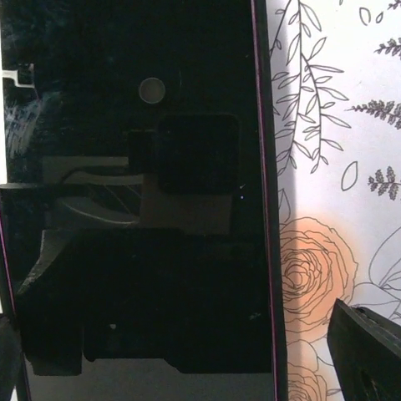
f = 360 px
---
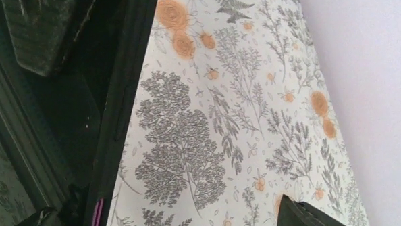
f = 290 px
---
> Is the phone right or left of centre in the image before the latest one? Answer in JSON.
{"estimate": "left"}
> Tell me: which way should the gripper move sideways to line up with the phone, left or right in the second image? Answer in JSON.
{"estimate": "left"}
